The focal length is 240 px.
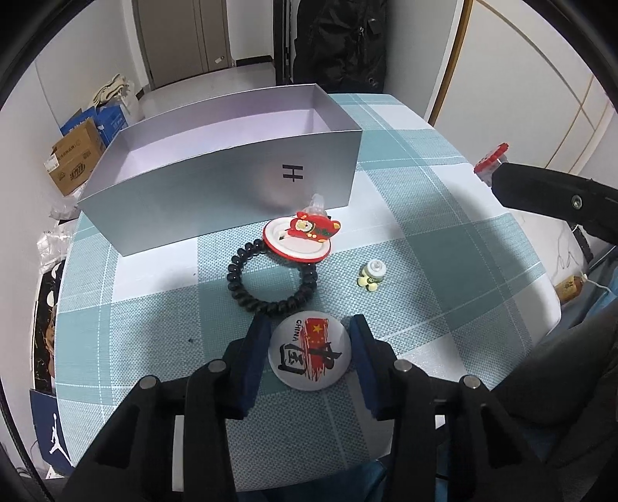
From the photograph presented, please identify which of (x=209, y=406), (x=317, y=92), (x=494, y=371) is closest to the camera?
(x=209, y=406)

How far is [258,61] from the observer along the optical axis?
1666 millimetres

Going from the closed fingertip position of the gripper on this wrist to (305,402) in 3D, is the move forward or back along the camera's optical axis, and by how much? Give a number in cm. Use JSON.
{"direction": "back", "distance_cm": 2.5}

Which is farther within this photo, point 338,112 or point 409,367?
point 338,112

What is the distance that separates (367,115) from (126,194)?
27.7 centimetres

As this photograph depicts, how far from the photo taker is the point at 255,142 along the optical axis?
0.108 meters

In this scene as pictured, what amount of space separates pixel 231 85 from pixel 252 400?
1.933 meters

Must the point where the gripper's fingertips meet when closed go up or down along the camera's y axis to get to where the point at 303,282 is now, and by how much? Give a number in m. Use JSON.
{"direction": "up", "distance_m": 0.024}

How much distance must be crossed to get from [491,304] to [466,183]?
131 millimetres

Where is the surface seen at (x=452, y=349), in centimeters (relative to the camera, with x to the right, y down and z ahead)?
(8.7, 5.2, 11.8)

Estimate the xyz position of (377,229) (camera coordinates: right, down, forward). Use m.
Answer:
(0.048, -0.024, 0.161)

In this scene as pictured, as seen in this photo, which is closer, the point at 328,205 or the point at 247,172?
the point at 247,172

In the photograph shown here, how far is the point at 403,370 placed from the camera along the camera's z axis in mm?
73

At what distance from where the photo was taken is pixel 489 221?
0.560 ft

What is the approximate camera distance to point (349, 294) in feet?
0.448

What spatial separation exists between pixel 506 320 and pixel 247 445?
7.29 inches

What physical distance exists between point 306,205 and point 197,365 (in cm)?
12.2

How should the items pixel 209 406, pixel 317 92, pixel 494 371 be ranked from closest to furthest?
1. pixel 209 406
2. pixel 494 371
3. pixel 317 92

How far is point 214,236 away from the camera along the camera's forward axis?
15.6cm

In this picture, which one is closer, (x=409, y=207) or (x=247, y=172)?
(x=247, y=172)

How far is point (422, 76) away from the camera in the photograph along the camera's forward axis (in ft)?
0.976

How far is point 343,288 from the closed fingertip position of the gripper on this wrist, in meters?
0.030

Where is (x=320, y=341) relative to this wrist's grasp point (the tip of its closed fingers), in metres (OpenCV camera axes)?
(0.006, 0.004, -0.018)

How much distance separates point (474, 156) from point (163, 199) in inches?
26.67

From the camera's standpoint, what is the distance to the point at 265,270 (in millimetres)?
143

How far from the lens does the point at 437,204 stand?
17.6 centimetres

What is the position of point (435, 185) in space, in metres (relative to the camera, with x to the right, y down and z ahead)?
(0.117, -0.071, 0.188)
